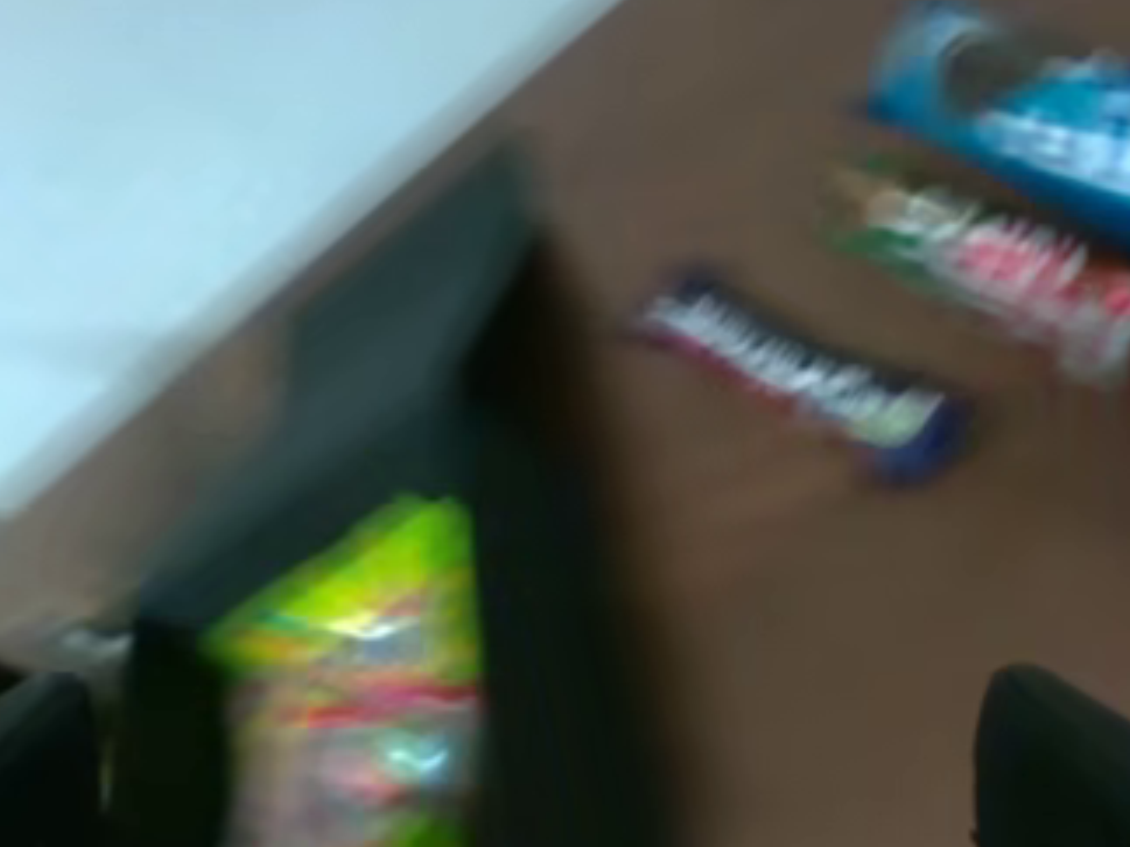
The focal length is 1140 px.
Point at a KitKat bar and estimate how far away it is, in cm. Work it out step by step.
Position in the image: (1103, 309)
Edges: (994, 321), (1031, 219)
Size in pixels = √((1031 − 994)² + (321 − 219)²) = 109 px
Actual size ≈ 3.1 cm
Distance from the camera = focal length × actual size / size in pixels = 1140 × 3.1 / 109 = 32.4 cm
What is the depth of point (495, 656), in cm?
33.0
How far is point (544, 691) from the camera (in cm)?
33.9
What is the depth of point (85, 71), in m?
0.627
